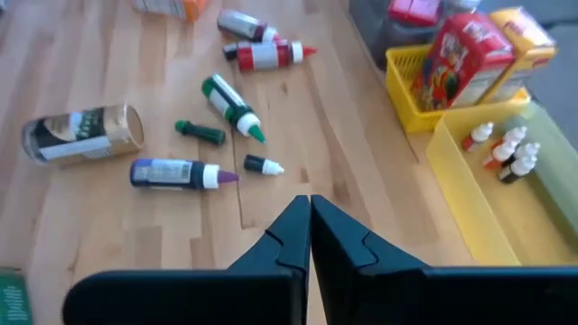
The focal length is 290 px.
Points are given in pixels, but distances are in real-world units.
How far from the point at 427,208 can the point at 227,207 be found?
0.234 m

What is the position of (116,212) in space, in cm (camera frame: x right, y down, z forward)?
(-19.5, 5.9, 33.2)

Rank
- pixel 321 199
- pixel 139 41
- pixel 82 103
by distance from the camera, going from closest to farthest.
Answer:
pixel 321 199, pixel 82 103, pixel 139 41

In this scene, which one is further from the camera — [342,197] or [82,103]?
[82,103]

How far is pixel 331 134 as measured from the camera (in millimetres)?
390

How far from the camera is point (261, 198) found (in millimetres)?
345

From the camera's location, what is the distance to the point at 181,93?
42.0 centimetres

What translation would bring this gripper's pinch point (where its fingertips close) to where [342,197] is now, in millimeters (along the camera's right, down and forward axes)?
(55, 25, 238)

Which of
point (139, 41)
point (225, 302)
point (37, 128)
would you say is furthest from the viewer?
point (139, 41)

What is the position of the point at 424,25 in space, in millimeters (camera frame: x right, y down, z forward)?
(181, -178, 383)

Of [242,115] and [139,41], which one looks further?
[139,41]

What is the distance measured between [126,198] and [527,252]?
456 mm

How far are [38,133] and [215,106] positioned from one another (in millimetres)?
196

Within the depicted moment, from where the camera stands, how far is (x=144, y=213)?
33.2cm

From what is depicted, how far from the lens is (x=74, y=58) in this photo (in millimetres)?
450

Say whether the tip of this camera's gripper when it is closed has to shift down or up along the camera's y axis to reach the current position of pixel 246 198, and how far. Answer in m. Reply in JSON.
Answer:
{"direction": "down", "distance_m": 0.026}

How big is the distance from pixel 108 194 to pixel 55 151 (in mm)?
72

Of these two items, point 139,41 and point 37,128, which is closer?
point 37,128

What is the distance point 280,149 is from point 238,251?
13.6 cm

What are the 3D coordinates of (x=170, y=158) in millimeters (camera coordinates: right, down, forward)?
(-147, -3, 368)

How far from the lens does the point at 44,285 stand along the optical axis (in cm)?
29.3

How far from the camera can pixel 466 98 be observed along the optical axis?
1.123 feet

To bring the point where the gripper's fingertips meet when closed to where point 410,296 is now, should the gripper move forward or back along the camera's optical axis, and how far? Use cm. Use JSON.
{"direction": "back", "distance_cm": 6.8}

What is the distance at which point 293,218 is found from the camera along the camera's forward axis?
0.083 m

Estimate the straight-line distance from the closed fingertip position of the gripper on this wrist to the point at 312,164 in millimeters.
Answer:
259

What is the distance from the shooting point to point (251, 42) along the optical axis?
1.498 ft

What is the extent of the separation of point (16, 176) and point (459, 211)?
522 mm
